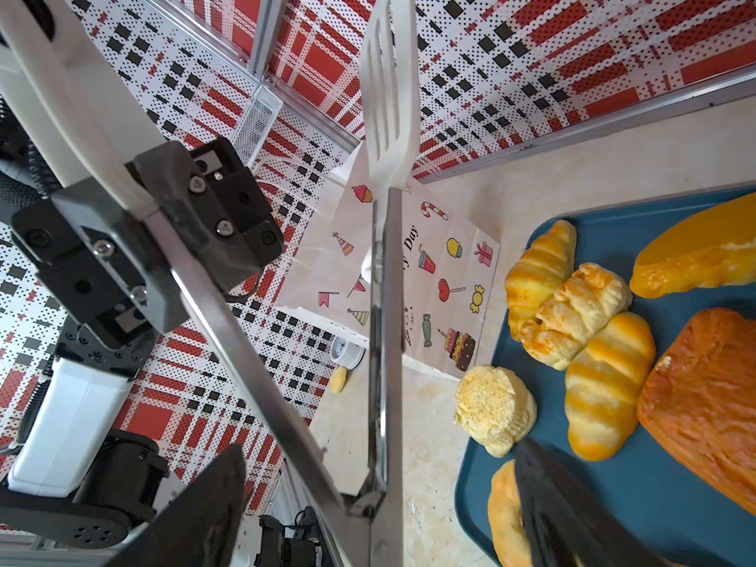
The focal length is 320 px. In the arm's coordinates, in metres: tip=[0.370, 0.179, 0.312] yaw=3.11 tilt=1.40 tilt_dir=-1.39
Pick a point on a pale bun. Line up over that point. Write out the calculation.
Pale bun: at (496, 410)
Going straight down, the gripper lands at: (705, 565)
Error right in the picture ≈ -0.095 m
Error up in the picture ≈ 0.130 m
Picture right, in the arm's axes = (cos(yaw), sin(yaw)) = (cos(3.11), sin(3.11)) = (-1.000, 0.032)
Picture up, in the arm's axes = (-sin(yaw), cos(yaw)) = (-0.032, -1.000)
Move = error right · picture right + error up · picture up = -0.095 · (-1.000, 0.032) + 0.130 · (-0.032, -1.000) = (0.091, -0.133) m
Goal = tip + move = (0.370, 0.179) + (0.091, -0.133) = (0.461, 0.046) m
Distance to move = √(0.091² + (-0.133)²) = 0.161 m
Lined up to begin with (within 0.02 m)? 0.161 ≥ 0.02, so no
